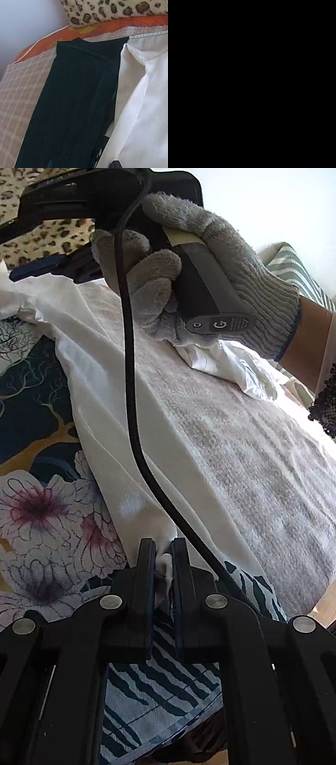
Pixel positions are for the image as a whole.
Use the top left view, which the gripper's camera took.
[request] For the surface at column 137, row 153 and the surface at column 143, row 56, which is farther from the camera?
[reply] the surface at column 143, row 56
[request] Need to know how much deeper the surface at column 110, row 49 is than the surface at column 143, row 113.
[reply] 9.3 centimeters
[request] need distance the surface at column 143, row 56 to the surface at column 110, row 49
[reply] 6.7 centimeters
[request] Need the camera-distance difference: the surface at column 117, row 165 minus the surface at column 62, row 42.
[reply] -21.8 centimeters
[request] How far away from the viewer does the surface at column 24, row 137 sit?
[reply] 23.7 centimeters
